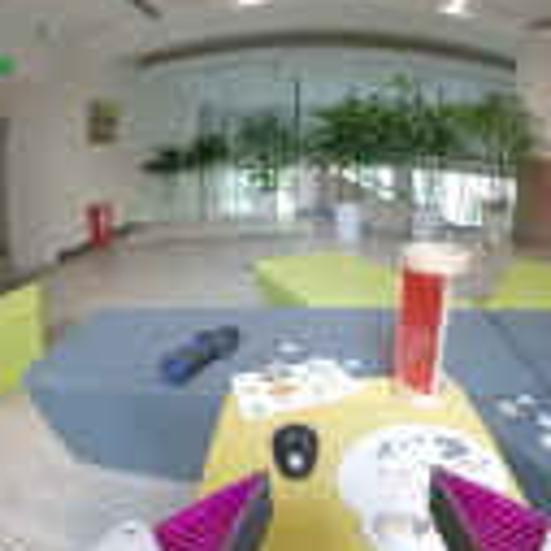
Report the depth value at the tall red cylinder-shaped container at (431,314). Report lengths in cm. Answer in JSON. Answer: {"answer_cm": 52.3}
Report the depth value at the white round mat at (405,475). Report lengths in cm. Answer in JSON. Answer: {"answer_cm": 41.6}
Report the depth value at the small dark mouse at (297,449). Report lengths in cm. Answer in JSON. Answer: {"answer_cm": 45.1}
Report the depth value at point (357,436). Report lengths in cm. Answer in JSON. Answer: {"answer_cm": 50.9}
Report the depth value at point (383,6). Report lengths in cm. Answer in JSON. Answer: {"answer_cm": 373.4}
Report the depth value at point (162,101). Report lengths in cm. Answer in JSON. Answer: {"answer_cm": 630.9}
